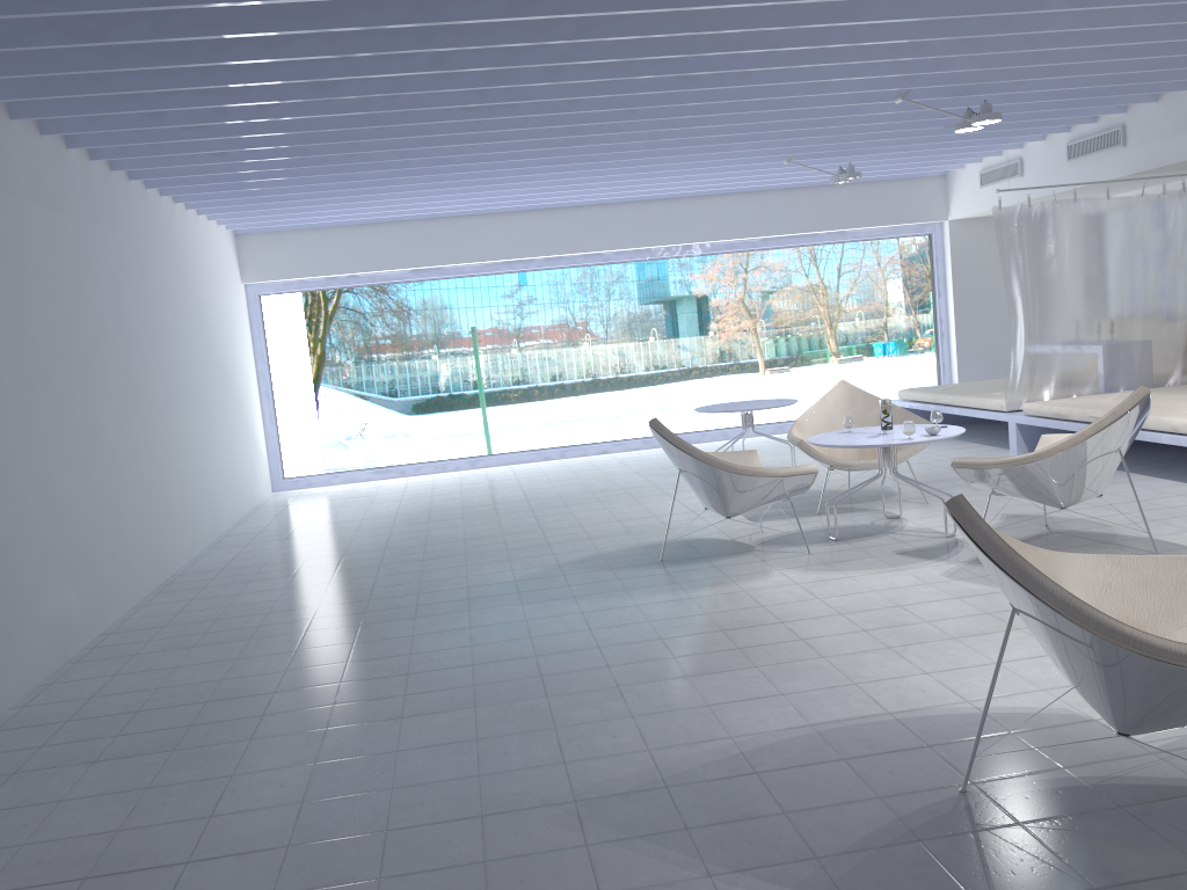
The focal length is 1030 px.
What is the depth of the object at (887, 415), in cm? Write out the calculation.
Edge pixels: (885, 398), (887, 431)
Physical size ≈ 18.1 cm
Apparent size = √((887 - 885)² + (431 - 398)²) = 33 px
Depth = focal length · physical size / apparent size = 1030 · 18.1 / 33 = 564.9 cm
